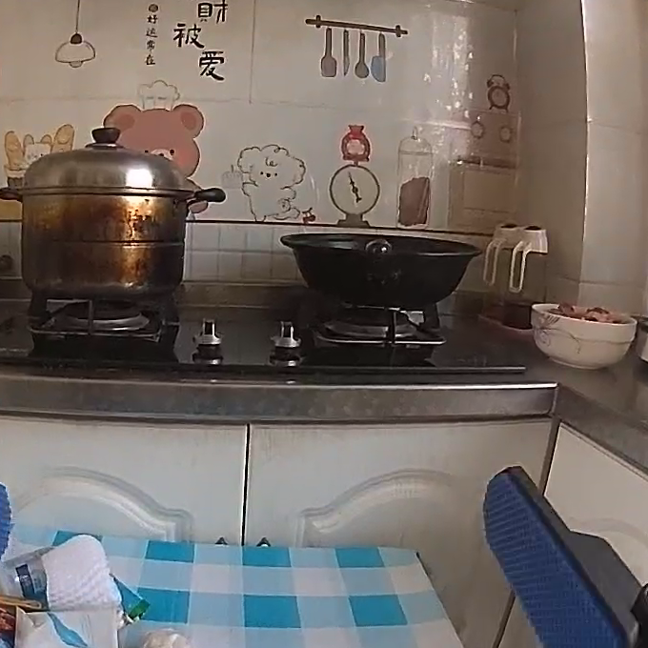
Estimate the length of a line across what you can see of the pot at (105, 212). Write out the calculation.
Physical size: about 27.1 cm
Edges: (23, 181), (182, 271)
Apparent size = sqrt((182 - 23)^2 + (271 - 181)^2) = 183 px
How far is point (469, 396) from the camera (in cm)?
66.3
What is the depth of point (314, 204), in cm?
116.0
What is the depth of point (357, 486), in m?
0.695
